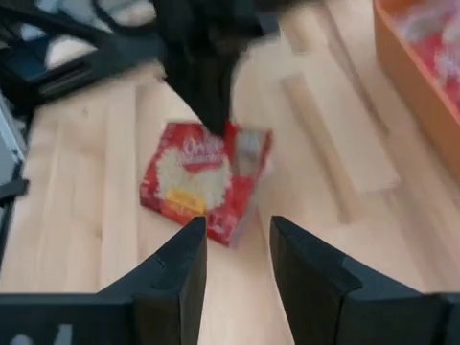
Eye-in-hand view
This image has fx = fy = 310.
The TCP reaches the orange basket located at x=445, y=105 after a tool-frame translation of 6.3 inches right, 0.9 inches up and 5.3 inches forward.
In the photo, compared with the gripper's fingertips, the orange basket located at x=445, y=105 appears higher.
